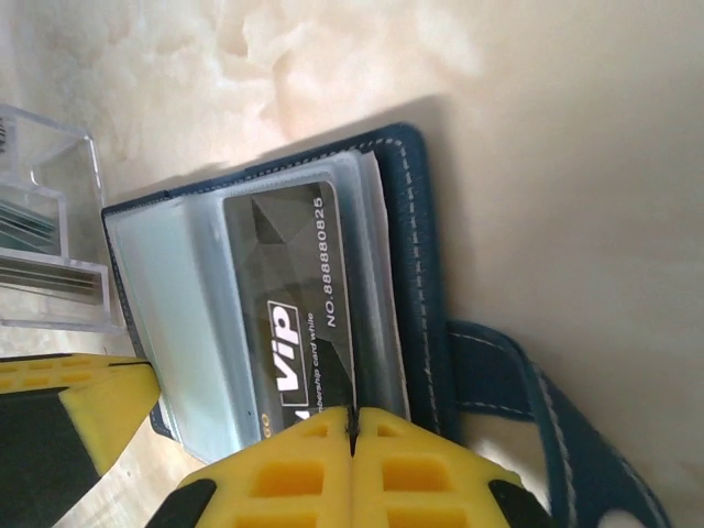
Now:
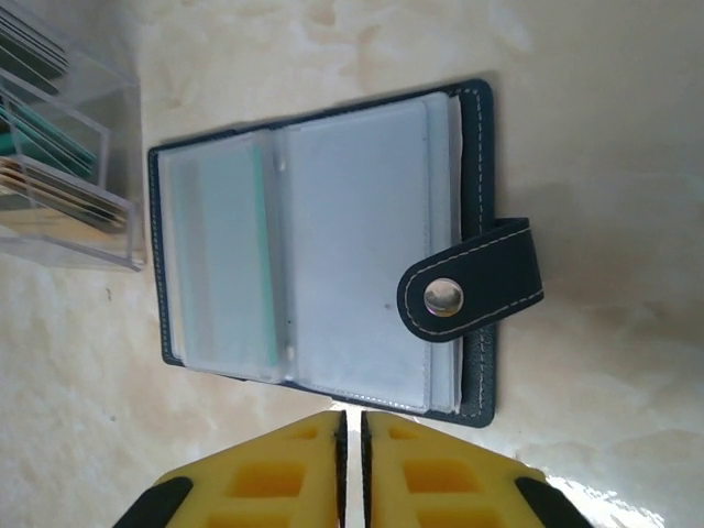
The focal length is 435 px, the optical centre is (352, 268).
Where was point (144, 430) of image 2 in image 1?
[153, 490]
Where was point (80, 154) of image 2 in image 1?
[40, 226]
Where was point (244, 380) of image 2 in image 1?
hidden
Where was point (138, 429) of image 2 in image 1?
[148, 488]
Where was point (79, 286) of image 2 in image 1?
[83, 341]
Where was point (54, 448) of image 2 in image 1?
[93, 490]
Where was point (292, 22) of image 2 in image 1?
[206, 55]
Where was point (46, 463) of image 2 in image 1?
[90, 502]
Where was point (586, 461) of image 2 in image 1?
out of view
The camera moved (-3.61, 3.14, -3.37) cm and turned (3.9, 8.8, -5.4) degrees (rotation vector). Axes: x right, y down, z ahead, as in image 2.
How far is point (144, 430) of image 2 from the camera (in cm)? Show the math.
Match in image 1: (153, 490)
Lens distortion: small
With the camera's turn undone = (153, 490) rotated by (-3.9, -8.8, 5.4) degrees = (30, 526)
Parallax in x = 30 - 144 = -114 px
Pixels from centre = 30 - 352 = -322 px
Depth = (focal length * move right - pixels from centre * move ahead) / parallax = (435 * (-3.61) - (-322) * (-3.37)) / (-114) = (-1570.35 - 1085.14) / (-114) = -2655.49 / (-114) = 23.3 cm
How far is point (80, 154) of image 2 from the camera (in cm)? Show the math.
Match in image 1: (40, 226)
Lens distortion: small
With the camera's turn undone = (40, 226) rotated by (-3.9, -8.8, 5.4) degrees = (-67, 216)
Parallax in x = -67 - 80 = -147 px
Pixels from centre = -67 - 352 = -419 px
Depth = (focal length * move right - pixels from centre * move ahead) / parallax = (435 * (-3.61) - (-419) * (-3.37)) / (-147) = (-1570.35 - 1412.03) / (-147) = -2982.38 / (-147) = 20.3 cm
